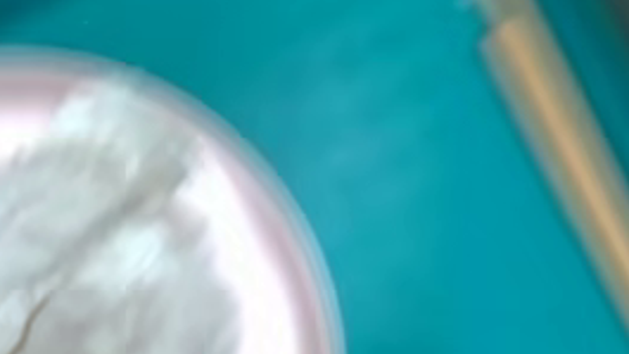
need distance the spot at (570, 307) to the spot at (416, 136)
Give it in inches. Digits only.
3.0

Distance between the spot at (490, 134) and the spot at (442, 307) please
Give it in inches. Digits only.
2.4

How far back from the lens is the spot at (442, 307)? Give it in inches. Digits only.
9.9

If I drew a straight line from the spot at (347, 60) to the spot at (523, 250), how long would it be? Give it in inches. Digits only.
3.4

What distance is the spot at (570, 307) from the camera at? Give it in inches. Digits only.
10.0

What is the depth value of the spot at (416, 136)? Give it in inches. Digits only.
10.3

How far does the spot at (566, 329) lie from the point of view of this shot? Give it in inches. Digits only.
10.0

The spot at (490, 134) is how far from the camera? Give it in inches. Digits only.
10.4

